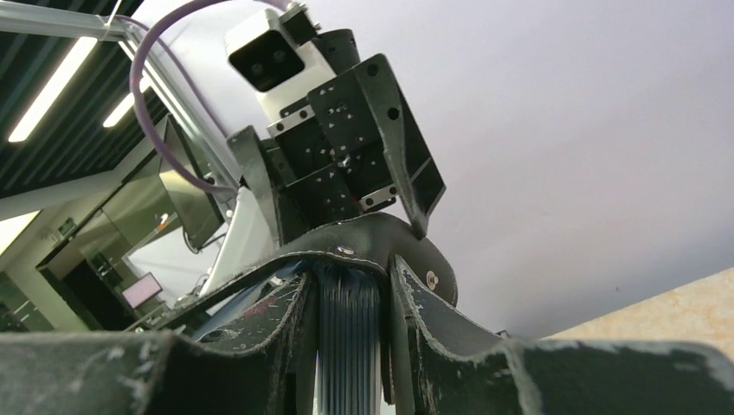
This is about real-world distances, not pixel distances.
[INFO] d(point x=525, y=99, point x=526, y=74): 3.8 cm.
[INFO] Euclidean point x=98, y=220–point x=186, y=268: 155.4 cm.
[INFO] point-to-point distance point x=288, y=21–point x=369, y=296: 20.6 cm.
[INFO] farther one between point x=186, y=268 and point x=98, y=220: Point x=98, y=220.
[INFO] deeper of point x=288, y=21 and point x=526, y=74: Point x=526, y=74.
